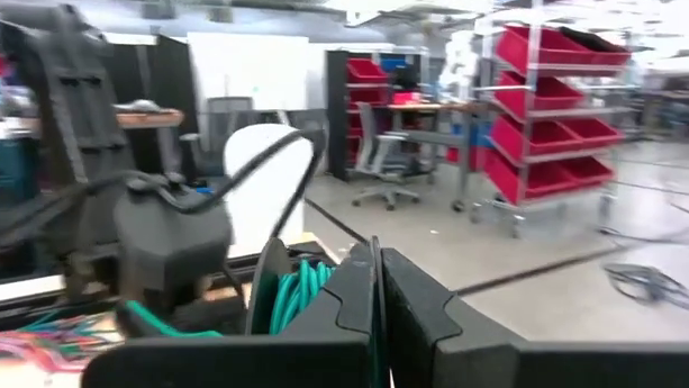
* **sensor-to-spot at pixel 162,19 distance:** 4.83 m
* **which farther the spot at pixel 235,48 vs the spot at pixel 606,136:** The spot at pixel 235,48
* **the spot at pixel 612,109 vs the spot at pixel 445,317 closest:** The spot at pixel 445,317
* **estimated depth of the spot at pixel 476,87:** 3.14 m
